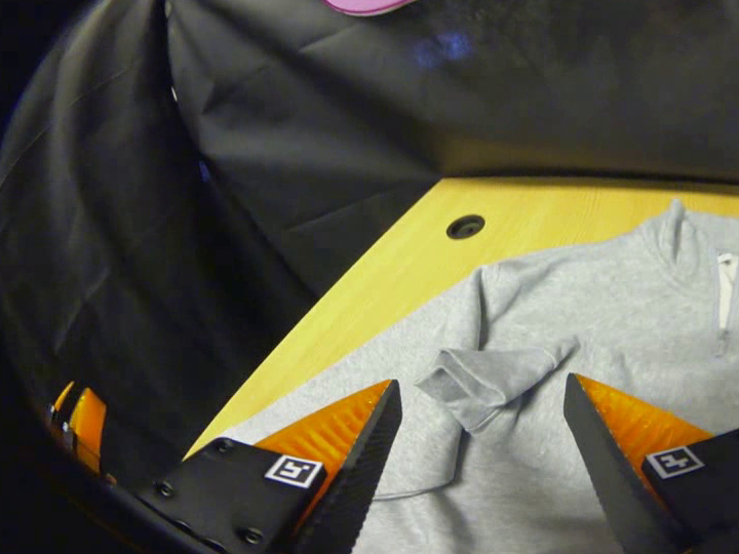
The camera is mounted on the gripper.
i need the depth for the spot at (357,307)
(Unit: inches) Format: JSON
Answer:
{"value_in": 17.0}
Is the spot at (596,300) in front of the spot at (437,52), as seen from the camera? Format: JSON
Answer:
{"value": true}
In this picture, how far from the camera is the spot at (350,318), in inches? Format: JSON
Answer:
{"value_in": 16.5}
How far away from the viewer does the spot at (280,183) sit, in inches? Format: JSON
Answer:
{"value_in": 24.3}
